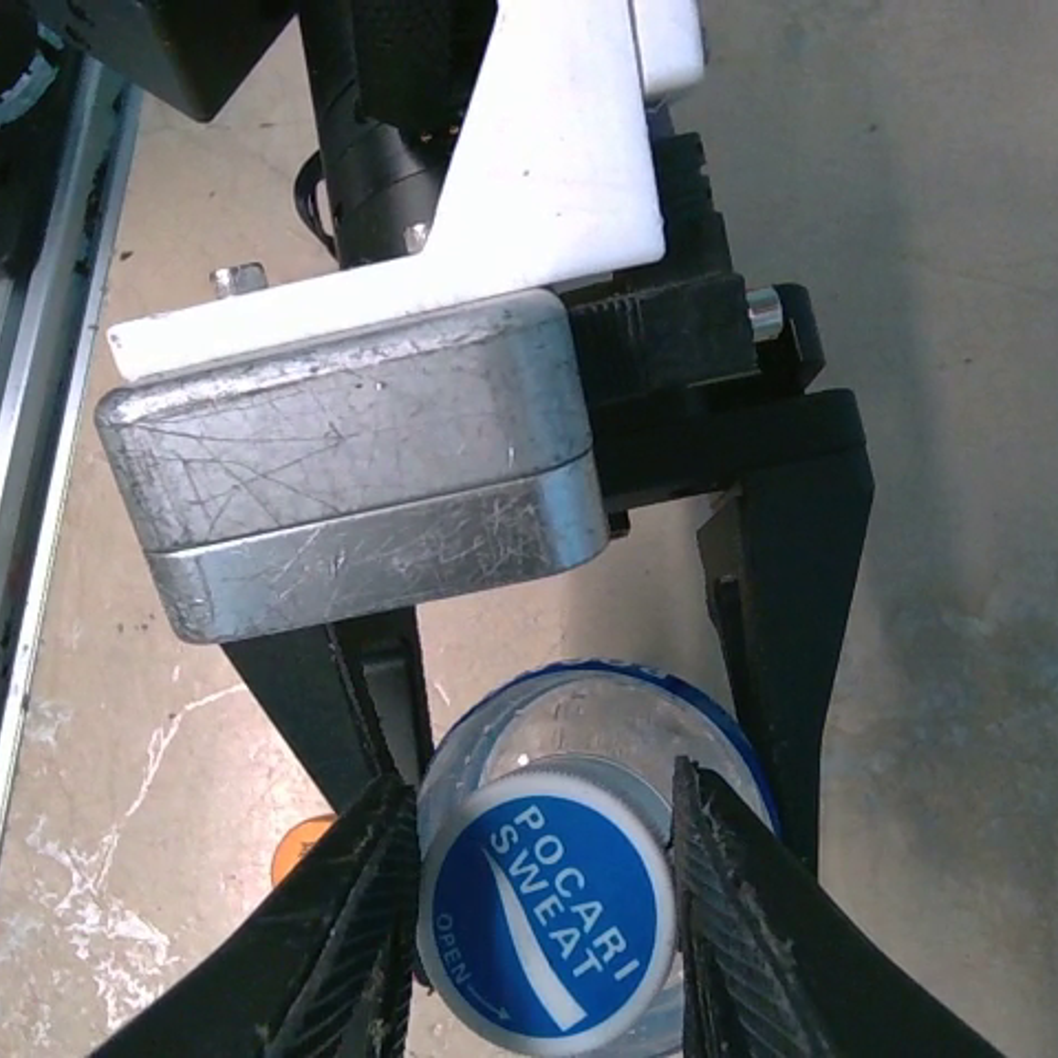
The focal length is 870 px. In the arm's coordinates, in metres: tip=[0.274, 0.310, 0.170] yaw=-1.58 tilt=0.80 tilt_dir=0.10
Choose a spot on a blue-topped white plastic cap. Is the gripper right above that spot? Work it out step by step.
Blue-topped white plastic cap: pixel (547, 935)
Where the gripper would land: (544, 818)
Error right in the picture ≈ 0.000 m
Error up in the picture ≈ -0.012 m
Picture right, in the arm's axes = (cos(yaw), sin(yaw)) = (cos(-1.58), sin(-1.58)) = (-0.009, -1.000)
Picture up, in the arm's axes = (-sin(yaw), cos(yaw)) = (1.000, -0.009)
Move = error right × picture right + error up × picture up = 0.000 × (-0.009, -1.000) + (-0.012) × (1.000, -0.009) = (-0.012, 0.000) m
Target = tip + move = (0.274, 0.310) + (-0.012, 0.000) = (0.262, 0.310) m
Length of the move = √((-0.012)² + 0.000²) = 0.012 m
Lined up (within 0.02 m)? 0.012 < 0.02, so yes
